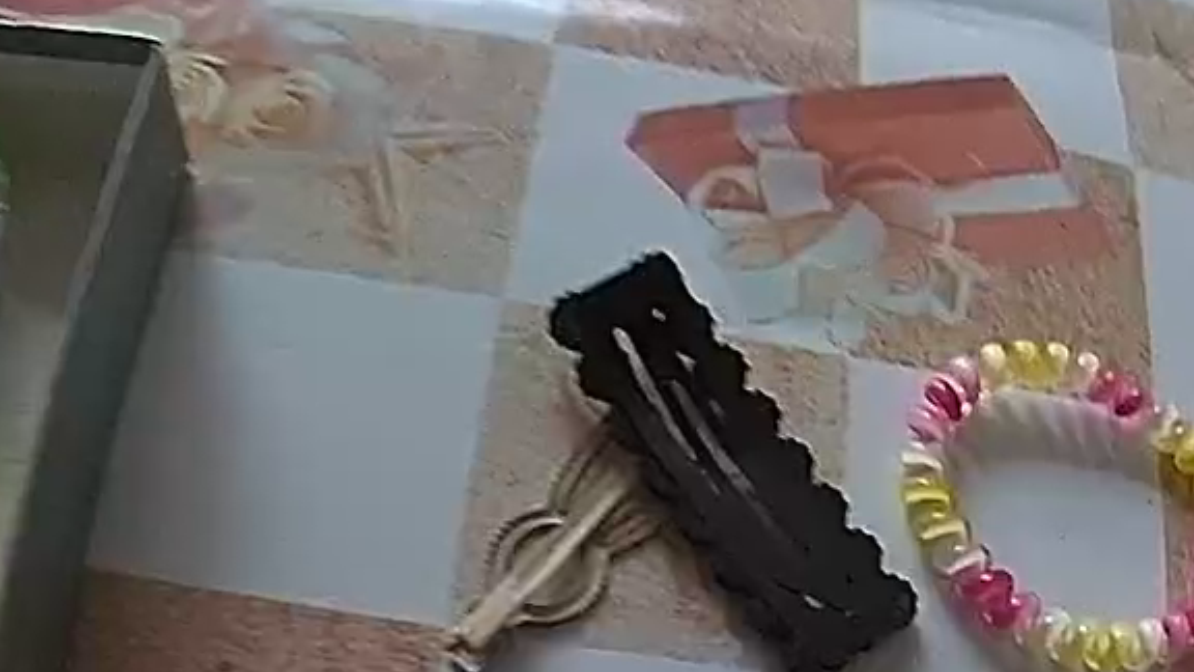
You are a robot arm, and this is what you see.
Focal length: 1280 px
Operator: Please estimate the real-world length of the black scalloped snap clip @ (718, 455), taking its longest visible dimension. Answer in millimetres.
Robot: Around 78 millimetres
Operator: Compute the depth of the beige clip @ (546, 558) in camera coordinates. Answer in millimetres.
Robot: Around 212 millimetres
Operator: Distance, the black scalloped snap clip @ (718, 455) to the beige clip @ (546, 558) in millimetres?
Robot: Around 35 millimetres
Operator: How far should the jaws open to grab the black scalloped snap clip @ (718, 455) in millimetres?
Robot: Around 26 millimetres
